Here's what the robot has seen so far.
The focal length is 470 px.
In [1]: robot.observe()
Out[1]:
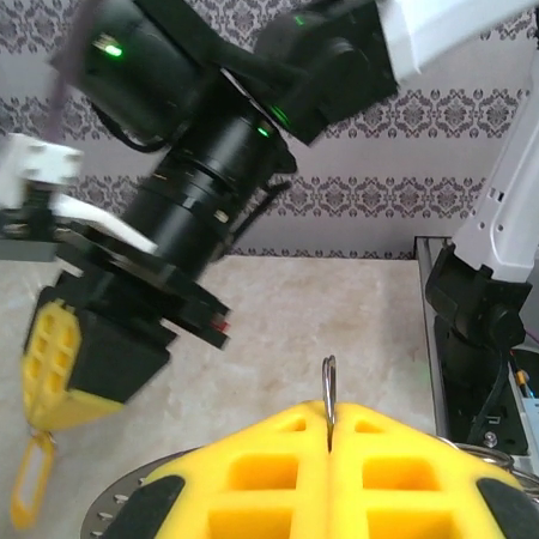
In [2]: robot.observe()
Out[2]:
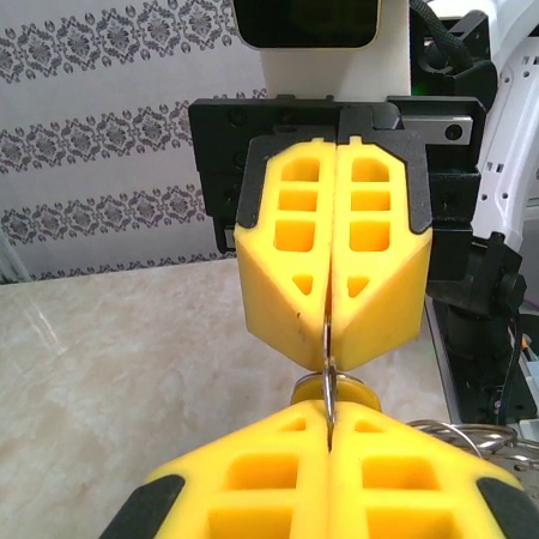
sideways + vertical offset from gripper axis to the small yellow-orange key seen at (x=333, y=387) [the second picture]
right: 0.0 inches, up: 0.3 inches
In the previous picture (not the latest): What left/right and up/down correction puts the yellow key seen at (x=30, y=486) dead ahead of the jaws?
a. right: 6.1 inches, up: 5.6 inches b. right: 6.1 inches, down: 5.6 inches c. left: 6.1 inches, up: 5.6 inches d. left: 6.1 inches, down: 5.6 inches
d. left: 6.1 inches, down: 5.6 inches
